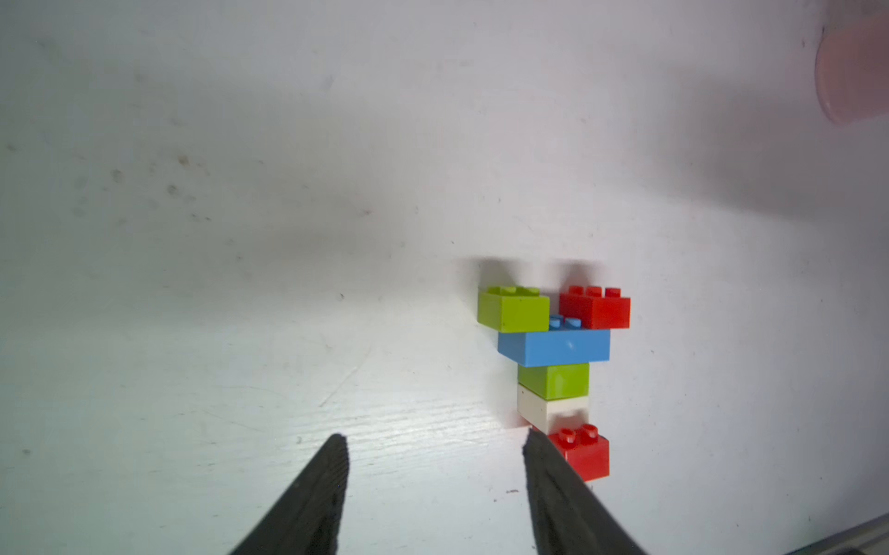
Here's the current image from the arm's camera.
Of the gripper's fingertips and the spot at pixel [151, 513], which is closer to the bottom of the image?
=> The spot at pixel [151, 513] is nearer the bottom of the image than the gripper's fingertips.
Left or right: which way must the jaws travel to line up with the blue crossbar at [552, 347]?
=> I'm going with right.
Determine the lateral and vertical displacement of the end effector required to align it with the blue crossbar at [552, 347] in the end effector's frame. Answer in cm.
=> The gripper should go 6.5 cm right and 2.9 cm down.
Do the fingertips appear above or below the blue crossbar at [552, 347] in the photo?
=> The fingertips appear below the blue crossbar at [552, 347] in the photo.
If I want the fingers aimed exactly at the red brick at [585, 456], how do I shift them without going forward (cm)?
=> Shift 8.5 cm right and 8.4 cm down.
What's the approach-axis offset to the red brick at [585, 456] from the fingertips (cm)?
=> About 5.5 cm along the axis.
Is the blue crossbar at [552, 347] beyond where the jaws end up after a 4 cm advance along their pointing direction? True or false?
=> True.
